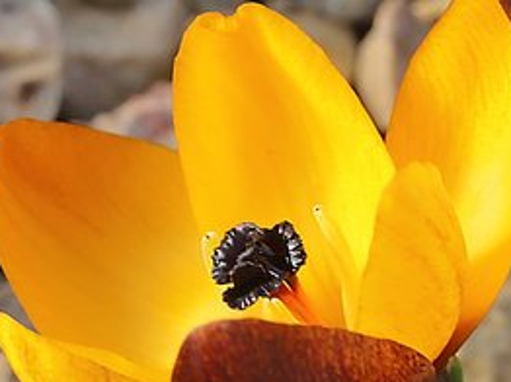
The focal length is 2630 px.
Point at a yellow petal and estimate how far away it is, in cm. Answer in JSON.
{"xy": [96, 238], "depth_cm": 20.5}
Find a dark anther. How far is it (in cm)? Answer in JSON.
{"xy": [256, 262], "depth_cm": 18.9}
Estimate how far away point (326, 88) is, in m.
0.20
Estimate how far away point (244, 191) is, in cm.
20.7
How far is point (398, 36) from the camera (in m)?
0.26
